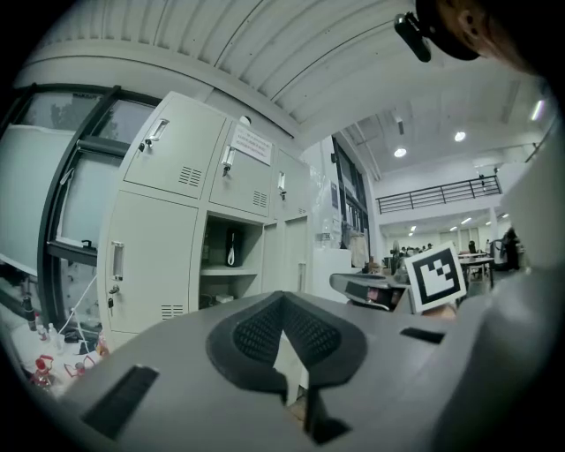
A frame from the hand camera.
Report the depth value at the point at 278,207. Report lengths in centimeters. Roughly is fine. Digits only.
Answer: 65
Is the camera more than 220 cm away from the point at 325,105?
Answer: no
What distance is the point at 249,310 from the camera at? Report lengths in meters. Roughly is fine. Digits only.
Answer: 0.07
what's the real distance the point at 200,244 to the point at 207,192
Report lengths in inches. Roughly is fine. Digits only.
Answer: 7
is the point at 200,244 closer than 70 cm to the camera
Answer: yes
